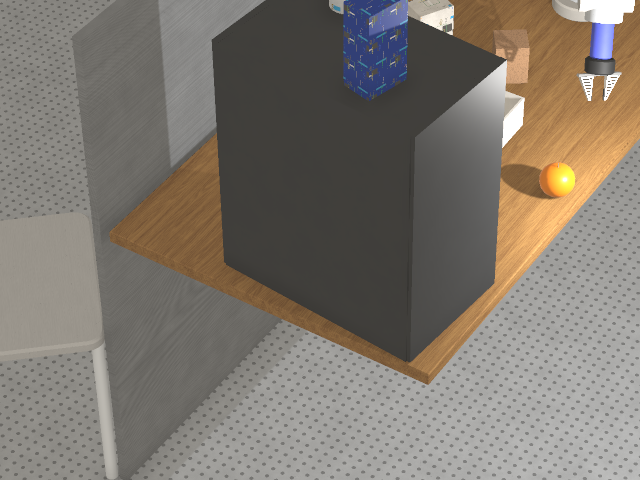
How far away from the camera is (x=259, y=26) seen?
13.423ft

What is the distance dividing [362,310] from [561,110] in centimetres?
83.9

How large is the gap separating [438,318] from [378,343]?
0.414ft

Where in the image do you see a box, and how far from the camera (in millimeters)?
[514,52], 4805 millimeters

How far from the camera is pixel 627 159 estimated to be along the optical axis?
230.82 inches

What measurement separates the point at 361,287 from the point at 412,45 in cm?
48.0

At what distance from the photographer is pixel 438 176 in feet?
13.06

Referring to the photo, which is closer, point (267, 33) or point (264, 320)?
point (267, 33)

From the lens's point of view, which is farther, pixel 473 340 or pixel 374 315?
pixel 473 340

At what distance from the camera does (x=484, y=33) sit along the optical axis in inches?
196.97

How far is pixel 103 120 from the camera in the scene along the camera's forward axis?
14.314ft

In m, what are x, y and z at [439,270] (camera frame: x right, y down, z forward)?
(0.227, 0.058, 4.150)

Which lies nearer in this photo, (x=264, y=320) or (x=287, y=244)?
(x=287, y=244)

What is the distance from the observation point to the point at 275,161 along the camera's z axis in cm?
413.5

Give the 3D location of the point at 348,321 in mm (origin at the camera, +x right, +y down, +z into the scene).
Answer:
(56, 159, 4267)

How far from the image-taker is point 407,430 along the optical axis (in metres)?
5.14

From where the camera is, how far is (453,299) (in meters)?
4.26

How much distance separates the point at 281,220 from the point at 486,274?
1.415 feet
